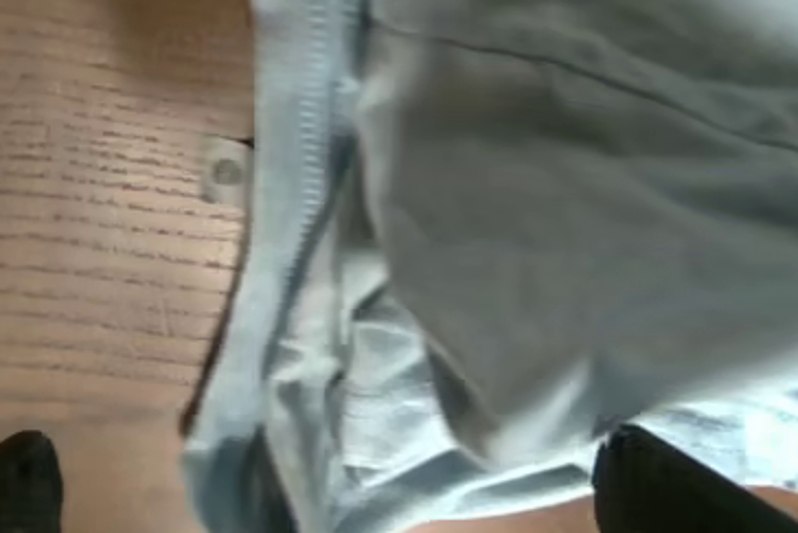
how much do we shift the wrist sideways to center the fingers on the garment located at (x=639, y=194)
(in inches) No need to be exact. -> Right 3 in.
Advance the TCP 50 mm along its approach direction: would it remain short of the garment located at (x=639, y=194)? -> Yes.
